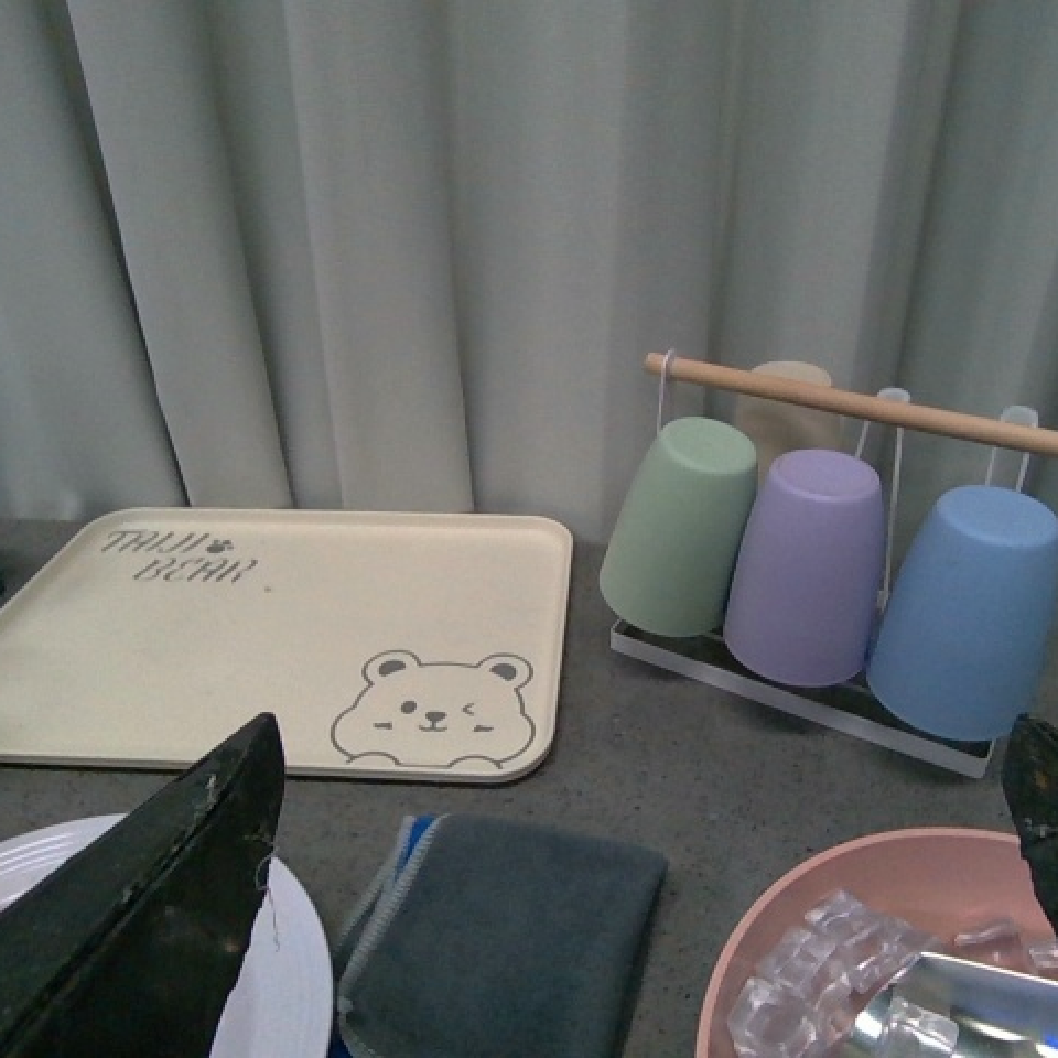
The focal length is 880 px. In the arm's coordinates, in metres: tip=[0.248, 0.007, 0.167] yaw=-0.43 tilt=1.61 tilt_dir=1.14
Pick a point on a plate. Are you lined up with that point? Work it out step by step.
Plate: at (300, 979)
Going straight down, the gripper lands: below the picture
Offset right in the picture ≈ -0.115 m
Offset up in the picture ≈ 0.146 m
Picture right, in the arm's axes = (cos(yaw), sin(yaw)) = (cos(-0.43), sin(-0.43)) = (0.909, -0.417)
Picture up, in the arm's axes = (-sin(yaw), cos(yaw)) = (0.417, 0.909)
Move = offset right × picture right + offset up × picture up = -0.115 × (0.909, -0.417) + 0.146 × (0.417, 0.909) = (-0.044, 0.181) m
Target = tip + move = (0.248, 0.007) + (-0.044, 0.181) = (0.204, 0.188) m
Distance to move = √((-0.044)² + 0.181²) = 0.186 m
Lined up (within 0.02 m)? 0.186 ≥ 0.02, so no
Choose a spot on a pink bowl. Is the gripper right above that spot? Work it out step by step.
Pink bowl: at (904, 862)
Going straight down, the gripper lands: below the picture
Offset right in the picture ≈ 0.113 m
Offset up in the picture ≈ 0.147 m
Picture right, in the arm's axes = (cos(yaw), sin(yaw)) = (cos(-0.43), sin(-0.43)) = (0.909, -0.417)
Picture up, in the arm's axes = (-sin(yaw), cos(yaw)) = (0.417, 0.909)
Move = offset right × picture right + offset up × picture up = 0.113 × (0.909, -0.417) + 0.147 × (0.417, 0.909) = (0.164, 0.087) m
Target = tip + move = (0.248, 0.007) + (0.164, 0.087) = (0.412, 0.094) m
Distance to move = √(0.164² + 0.087²) = 0.186 m
Lined up (within 0.02 m)? 0.186 ≥ 0.02, so no
